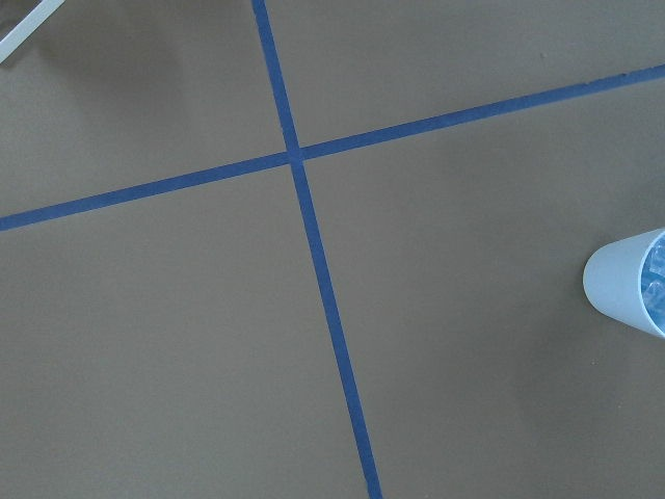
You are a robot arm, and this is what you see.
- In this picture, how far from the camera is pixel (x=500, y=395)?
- Maybe 36.8 cm.
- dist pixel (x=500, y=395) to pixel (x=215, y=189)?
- About 26.7 cm apart.
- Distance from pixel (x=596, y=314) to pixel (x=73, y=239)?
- Roughly 40.2 cm in a straight line.
